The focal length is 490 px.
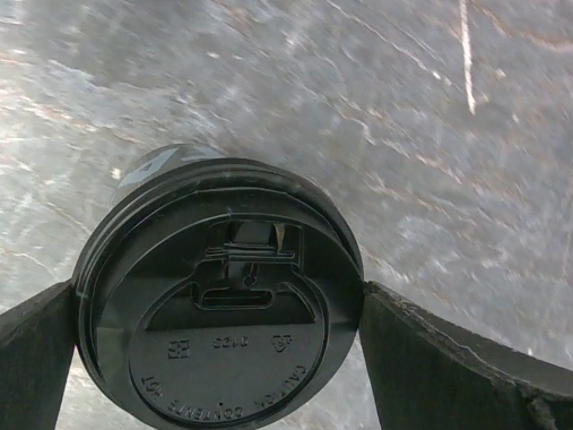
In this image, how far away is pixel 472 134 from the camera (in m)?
0.275

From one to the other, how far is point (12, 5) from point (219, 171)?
0.156 metres

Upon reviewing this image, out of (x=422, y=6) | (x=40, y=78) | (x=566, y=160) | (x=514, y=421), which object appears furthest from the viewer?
(x=566, y=160)

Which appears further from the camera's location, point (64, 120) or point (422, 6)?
point (422, 6)

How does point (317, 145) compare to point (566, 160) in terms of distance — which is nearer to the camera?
point (317, 145)

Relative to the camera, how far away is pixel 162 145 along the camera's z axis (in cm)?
24.0

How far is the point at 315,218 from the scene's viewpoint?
0.457ft

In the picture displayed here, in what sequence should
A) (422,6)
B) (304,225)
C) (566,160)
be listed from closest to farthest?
(304,225), (422,6), (566,160)

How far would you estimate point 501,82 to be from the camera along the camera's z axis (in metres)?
0.273

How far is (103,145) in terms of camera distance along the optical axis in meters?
0.234

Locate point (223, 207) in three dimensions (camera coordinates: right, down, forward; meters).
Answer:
(-0.017, -0.002, 0.128)

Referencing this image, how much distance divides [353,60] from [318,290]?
15.1 cm

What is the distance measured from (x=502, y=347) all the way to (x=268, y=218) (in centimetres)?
6.1

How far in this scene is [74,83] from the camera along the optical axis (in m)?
0.226

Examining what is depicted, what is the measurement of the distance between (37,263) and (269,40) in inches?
6.38

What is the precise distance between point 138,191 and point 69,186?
0.121 metres

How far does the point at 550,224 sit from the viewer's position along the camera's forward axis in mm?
296

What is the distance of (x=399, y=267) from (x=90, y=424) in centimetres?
19.5

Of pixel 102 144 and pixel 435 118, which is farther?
pixel 435 118

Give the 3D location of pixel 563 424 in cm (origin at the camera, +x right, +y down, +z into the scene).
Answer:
(3.4, 2.6, 6.4)

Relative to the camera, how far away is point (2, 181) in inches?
8.90

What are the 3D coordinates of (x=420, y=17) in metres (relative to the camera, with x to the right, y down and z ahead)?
(0.065, -0.098, 0.257)

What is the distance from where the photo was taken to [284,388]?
149 mm
